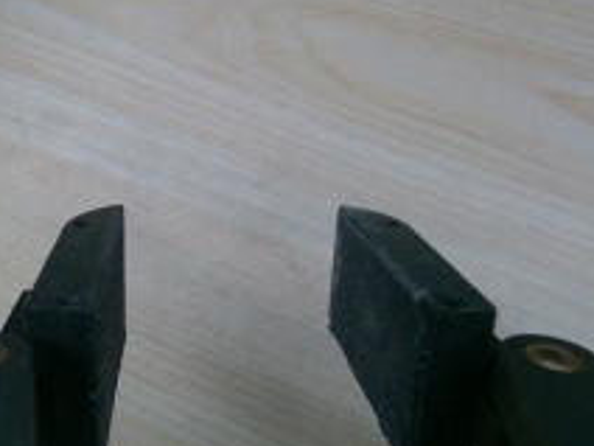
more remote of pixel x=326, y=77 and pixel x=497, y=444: pixel x=326, y=77
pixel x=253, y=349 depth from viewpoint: 14cm
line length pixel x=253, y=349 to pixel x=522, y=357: 8cm
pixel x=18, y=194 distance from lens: 15cm
